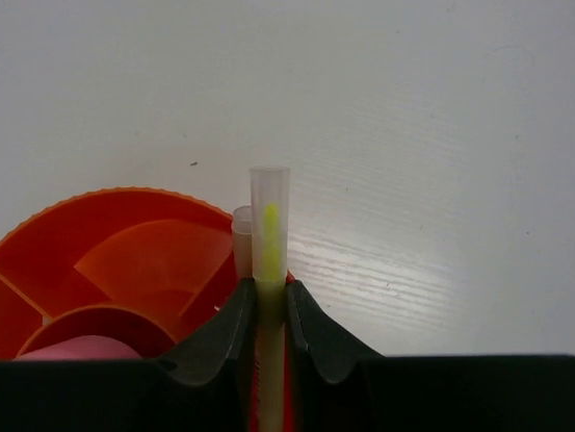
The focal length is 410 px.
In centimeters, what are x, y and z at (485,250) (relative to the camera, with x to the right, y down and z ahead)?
(12.3, 2.1, 25.6)

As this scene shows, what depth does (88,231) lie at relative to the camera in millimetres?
198

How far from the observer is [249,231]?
0.150 metres

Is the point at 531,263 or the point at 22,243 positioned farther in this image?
the point at 531,263

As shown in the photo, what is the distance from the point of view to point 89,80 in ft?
0.869

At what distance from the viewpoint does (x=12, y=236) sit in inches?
6.19

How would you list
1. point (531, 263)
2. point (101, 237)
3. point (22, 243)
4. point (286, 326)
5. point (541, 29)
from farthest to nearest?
point (541, 29) > point (531, 263) > point (101, 237) > point (22, 243) > point (286, 326)

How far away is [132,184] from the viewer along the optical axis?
0.838ft

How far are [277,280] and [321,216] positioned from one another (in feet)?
0.394

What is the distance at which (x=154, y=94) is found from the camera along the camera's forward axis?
0.869ft

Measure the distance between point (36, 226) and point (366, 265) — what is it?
177mm

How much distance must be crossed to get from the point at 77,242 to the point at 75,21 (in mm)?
164

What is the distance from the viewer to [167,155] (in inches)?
10.19

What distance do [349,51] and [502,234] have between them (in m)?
0.153

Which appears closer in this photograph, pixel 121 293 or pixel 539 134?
pixel 121 293

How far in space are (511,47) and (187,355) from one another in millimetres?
296

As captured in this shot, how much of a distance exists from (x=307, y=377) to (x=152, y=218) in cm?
17.4

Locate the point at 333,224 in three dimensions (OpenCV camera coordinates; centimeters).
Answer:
(2.8, 0.5, 25.6)

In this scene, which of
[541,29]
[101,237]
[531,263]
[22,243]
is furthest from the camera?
[541,29]

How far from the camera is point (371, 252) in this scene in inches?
9.99

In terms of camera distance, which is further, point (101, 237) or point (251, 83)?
point (251, 83)

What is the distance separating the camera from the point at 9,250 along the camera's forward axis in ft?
0.527

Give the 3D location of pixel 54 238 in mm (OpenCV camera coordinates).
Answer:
(-105, 10, 180)
